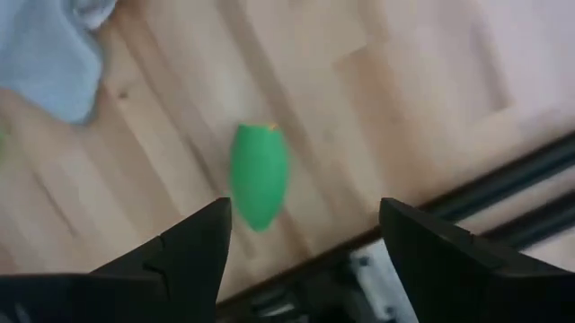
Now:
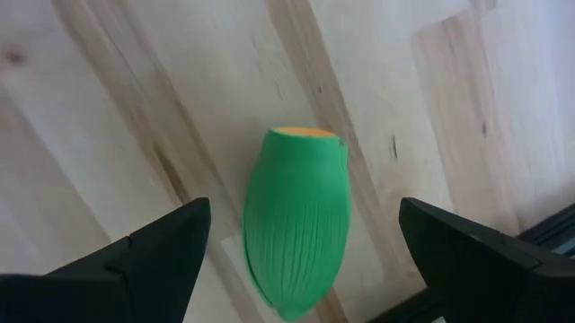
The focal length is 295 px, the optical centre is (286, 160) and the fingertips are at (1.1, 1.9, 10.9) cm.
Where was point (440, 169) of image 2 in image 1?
[366, 149]
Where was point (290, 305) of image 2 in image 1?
[258, 222]
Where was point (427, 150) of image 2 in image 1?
[354, 137]
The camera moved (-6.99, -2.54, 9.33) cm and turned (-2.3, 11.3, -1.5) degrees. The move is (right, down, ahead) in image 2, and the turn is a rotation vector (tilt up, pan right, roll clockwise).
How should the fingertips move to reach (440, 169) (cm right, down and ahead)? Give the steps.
Match in image 1: (366, 149)
Lens distortion: small
Corrected for the turn = (366, 149) rotated by (2.3, -11.3, 1.5) degrees = (306, 139)
Shift in x = 306 - 440 = -134 px
Pixels from centre = 306 - 286 = 20 px
Depth = (focal length · move right - pixels from centre · move ahead) / shift = (295 · (-6.99) - 20 · 9.33) / (-134) = (-2062.05 - 186.6) / (-134) = -2248.65 / (-134) = 16.8 cm
Right of the camera = (x - centre x) · depth / focal length = (440 - 286) · 16.8 / 295 = 8.8 cm
Down from the camera = (y - centre y) · depth / focal length = (169 - 160) · 16.8 / 295 = 0.5 cm
From the fingertips = (right, down, depth) - fingertips = (8.8, 0.5, 16.8) - (1.1, 1.9, 10.9) = (7.7, -1.4, 5.9) cm
Between the fingers? no
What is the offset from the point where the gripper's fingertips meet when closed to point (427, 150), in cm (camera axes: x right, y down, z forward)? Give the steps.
Match in image 1: (354, 137)
Lens distortion: small
Corrected for the turn = (354, 137) rotated by (2.3, -11.3, 1.5) degrees = (296, 127)
Shift in x = 296 - 427 = -131 px
Pixels from centre = 296 - 286 = 10 px
Depth = (focal length · move right - pixels from centre · move ahead) / shift = (295 · (-6.99) - 10 · 9.33) / (-131) = (-2062.05 - 93.3) / (-131) = -2155.35 / (-131) = 16.5 cm
Right of the camera = (x - centre x) · depth / focal length = (427 - 286) · 16.5 / 295 = 7.9 cm
Down from the camera = (y - centre y) · depth / focal length = (150 - 160) · 16.5 / 295 = -0.6 cm
From the fingertips = (right, down, depth) - fingertips = (7.9, -0.6, 16.5) - (1.1, 1.9, 10.9) = (6.8, -2.5, 5.6) cm
Between the fingers? no
